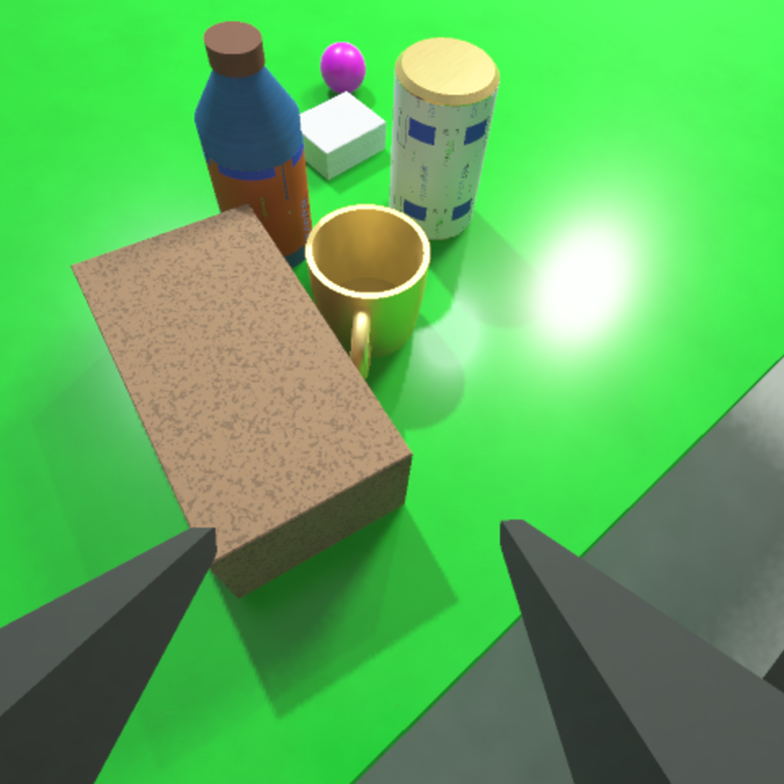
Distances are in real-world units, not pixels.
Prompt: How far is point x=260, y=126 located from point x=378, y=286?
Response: roughly 12.9 cm

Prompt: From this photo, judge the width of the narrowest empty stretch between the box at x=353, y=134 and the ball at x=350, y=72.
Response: roughly 2.1 cm

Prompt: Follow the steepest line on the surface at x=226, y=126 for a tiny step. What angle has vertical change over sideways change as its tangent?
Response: roughly 60°

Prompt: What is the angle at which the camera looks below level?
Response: roughly 60°

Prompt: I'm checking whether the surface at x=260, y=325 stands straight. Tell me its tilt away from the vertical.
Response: roughly 90°

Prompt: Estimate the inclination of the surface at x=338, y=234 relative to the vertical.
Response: roughly 1°

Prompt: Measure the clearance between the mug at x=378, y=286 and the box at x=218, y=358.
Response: roughly 0.7 cm

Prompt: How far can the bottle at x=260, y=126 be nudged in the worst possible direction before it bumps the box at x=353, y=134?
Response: roughly 4.7 cm

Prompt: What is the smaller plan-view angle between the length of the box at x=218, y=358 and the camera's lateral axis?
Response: roughly 59°

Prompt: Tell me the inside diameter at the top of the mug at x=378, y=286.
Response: roughly 6.7 cm

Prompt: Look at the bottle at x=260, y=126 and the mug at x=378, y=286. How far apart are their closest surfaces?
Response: roughly 3.3 cm

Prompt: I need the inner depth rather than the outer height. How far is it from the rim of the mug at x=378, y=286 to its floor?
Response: roughly 6.2 cm

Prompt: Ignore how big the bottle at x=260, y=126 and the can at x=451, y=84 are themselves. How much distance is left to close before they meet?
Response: roughly 6.2 cm

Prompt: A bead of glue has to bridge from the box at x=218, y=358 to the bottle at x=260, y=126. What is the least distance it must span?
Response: roughly 0.9 cm

